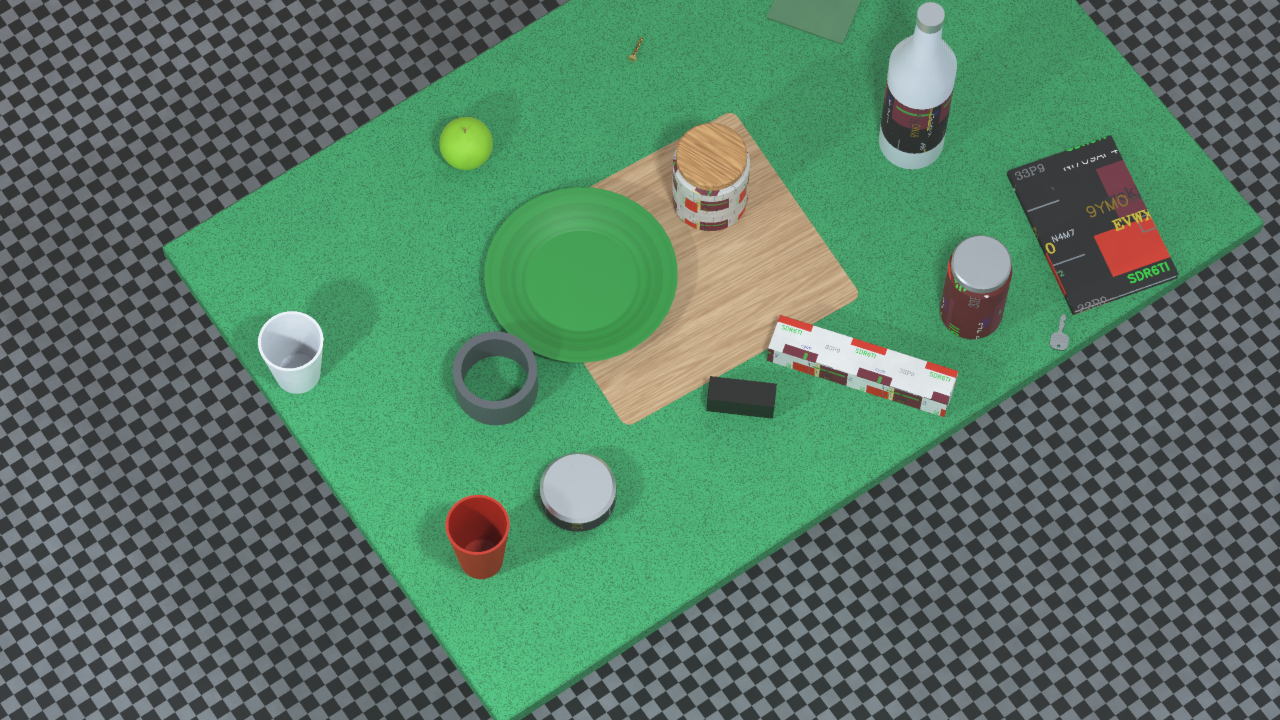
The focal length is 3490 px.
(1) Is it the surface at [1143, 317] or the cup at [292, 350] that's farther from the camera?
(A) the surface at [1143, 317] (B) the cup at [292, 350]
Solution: (A)
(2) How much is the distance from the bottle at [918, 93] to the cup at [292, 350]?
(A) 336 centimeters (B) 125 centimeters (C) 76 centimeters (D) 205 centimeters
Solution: (C)
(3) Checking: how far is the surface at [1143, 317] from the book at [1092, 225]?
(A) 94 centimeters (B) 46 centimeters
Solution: (A)
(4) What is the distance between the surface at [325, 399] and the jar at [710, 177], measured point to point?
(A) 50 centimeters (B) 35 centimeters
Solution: (A)
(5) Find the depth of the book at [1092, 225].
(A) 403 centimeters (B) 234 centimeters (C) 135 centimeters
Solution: (A)
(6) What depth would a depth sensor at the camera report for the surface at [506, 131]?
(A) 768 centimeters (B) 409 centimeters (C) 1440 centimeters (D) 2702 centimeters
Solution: (B)
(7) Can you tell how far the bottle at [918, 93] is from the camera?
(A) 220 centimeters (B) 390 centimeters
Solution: (B)
